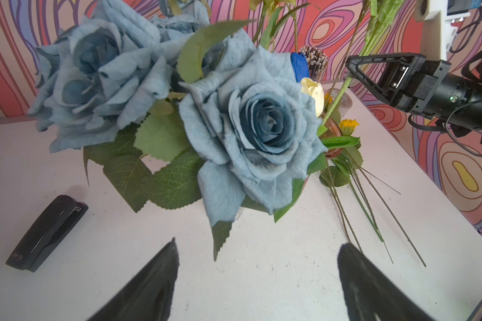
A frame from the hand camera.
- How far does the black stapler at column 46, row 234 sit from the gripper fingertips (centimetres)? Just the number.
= 39.2
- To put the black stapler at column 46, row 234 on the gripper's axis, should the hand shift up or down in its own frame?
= down
